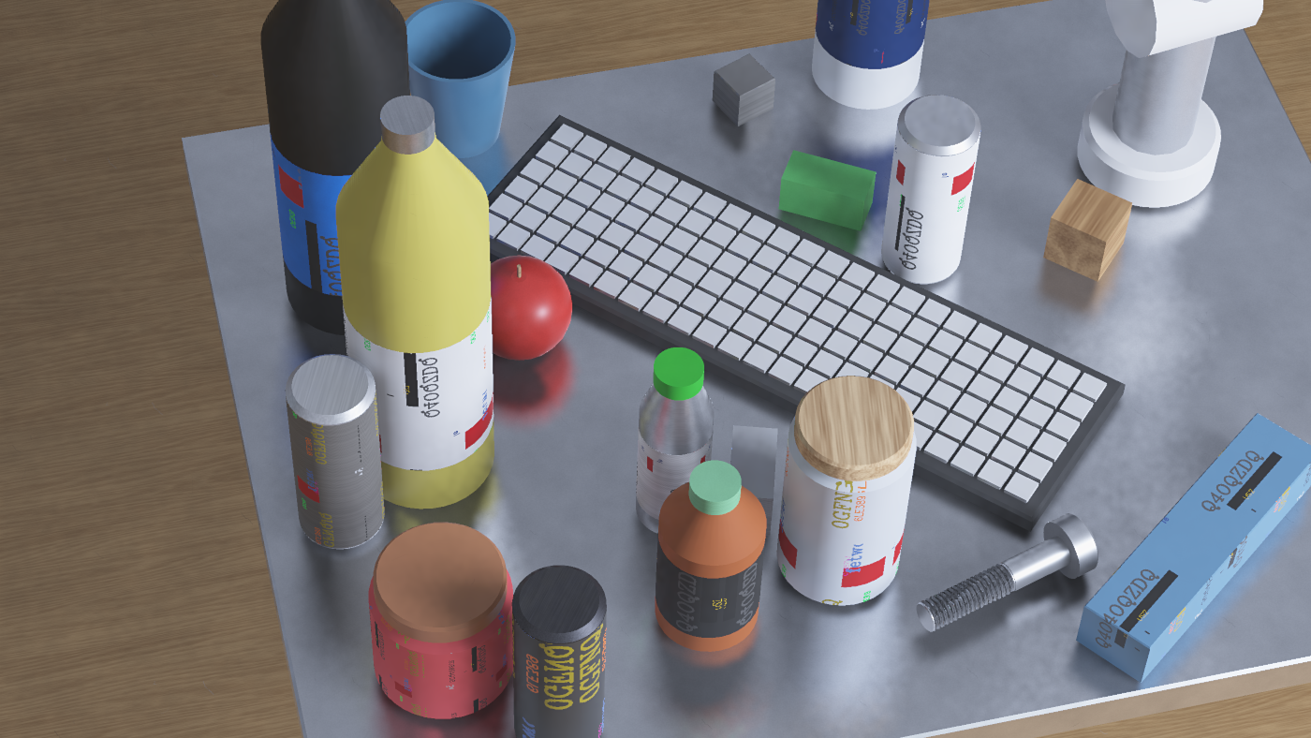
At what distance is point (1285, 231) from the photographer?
6.885ft

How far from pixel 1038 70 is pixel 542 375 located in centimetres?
44.4

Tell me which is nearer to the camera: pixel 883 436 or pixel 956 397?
pixel 883 436

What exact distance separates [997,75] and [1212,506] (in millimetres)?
415

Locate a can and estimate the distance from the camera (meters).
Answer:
(559,654), 1.729 meters

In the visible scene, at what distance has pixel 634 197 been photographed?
208.0 cm

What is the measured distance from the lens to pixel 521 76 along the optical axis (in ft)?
9.922

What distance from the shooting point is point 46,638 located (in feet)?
8.542

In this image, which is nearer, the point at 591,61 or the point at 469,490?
the point at 469,490

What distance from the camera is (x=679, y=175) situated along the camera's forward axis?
2.097 m

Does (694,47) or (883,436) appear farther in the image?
(694,47)

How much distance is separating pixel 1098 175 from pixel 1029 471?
261 millimetres

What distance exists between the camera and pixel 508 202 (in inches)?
81.63

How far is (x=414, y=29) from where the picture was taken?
6.847ft

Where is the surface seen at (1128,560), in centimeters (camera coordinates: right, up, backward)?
(28.7, -11.6, -187.8)

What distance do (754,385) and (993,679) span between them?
256 millimetres

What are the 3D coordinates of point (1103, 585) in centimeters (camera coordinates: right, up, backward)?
(27.0, -13.1, -186.6)

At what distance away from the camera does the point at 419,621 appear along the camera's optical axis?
176.9cm
